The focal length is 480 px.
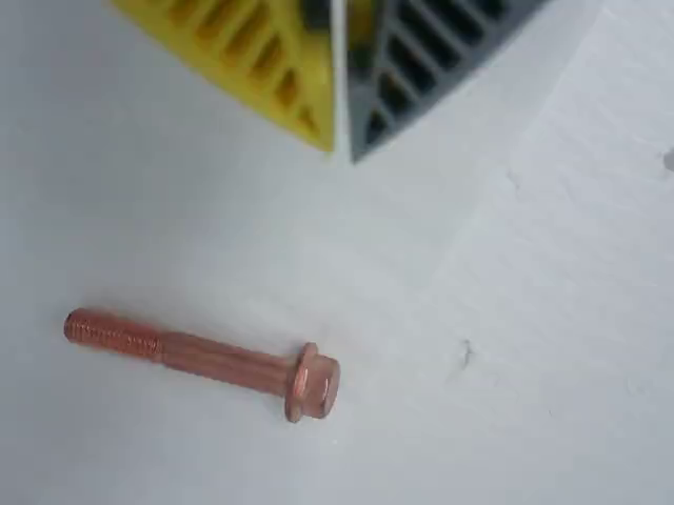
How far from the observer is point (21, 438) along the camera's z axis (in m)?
0.21

